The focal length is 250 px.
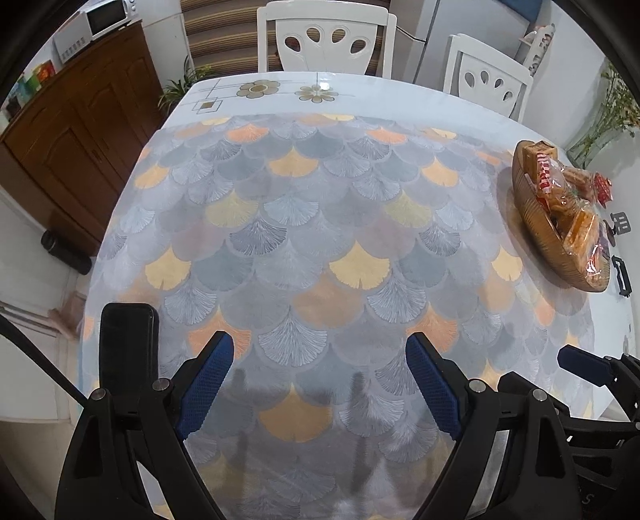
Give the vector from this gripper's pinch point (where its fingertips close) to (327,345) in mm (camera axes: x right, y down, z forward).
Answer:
(9, 31, 69)

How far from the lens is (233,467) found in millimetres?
151

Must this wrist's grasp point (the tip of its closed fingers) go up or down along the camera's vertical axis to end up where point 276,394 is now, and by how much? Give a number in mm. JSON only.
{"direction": "down", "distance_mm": 69}

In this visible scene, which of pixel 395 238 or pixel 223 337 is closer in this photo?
pixel 223 337

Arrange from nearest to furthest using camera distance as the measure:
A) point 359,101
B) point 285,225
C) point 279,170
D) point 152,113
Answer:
point 285,225
point 279,170
point 359,101
point 152,113

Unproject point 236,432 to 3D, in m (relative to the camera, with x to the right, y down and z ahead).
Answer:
(-0.068, 0.138, 0.165)

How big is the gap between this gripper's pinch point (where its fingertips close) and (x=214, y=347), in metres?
0.056

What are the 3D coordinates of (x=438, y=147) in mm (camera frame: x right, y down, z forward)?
(185, -184, 309)

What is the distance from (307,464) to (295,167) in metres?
0.306

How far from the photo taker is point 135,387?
161 millimetres

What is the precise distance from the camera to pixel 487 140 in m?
0.359

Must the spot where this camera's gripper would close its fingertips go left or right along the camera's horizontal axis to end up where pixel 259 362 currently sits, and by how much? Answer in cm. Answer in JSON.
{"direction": "left", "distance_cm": 4.8}

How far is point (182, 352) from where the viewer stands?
0.617ft

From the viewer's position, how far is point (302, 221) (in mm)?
244

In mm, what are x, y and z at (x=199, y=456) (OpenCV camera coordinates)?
(-104, 167, 151)

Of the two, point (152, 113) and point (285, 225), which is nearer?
point (285, 225)

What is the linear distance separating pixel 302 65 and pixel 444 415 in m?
0.745

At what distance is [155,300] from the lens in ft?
0.668

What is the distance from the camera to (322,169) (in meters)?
0.272

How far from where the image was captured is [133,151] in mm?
1004

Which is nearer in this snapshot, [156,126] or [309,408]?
[309,408]

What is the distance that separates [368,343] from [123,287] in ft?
0.847

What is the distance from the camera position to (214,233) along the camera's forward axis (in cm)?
23.4

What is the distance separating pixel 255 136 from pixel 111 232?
23.1 cm

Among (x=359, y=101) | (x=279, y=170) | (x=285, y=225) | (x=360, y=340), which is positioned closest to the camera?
(x=360, y=340)

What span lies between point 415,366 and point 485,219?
0.865 ft

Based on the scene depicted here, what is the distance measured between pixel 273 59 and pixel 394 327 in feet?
2.341
